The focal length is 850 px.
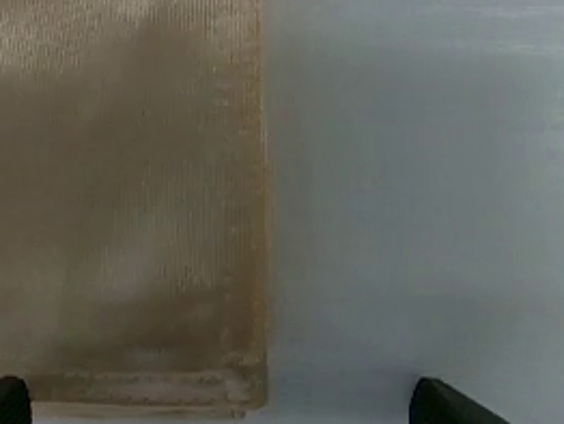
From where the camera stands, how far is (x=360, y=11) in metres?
0.124

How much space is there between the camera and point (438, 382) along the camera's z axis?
0.145 m

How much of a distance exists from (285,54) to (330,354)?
53 mm

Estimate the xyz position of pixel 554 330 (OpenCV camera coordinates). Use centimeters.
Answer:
(4.6, 2.0, 14.3)

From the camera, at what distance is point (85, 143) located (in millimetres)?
135

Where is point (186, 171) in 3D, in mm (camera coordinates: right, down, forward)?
(-15, -6, 136)

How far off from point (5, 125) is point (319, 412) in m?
0.074

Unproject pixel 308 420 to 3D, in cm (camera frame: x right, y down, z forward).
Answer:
(0.5, 3.9, 15.4)

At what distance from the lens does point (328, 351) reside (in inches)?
5.82

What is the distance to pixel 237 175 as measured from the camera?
135mm

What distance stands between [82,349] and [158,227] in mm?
29

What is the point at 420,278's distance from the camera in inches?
5.53

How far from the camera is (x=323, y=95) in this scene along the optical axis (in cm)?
12.9

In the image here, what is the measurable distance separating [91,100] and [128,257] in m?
0.027

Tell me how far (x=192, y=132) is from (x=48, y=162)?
24mm

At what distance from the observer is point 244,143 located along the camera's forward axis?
0.436 feet

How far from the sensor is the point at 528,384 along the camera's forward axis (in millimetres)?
148
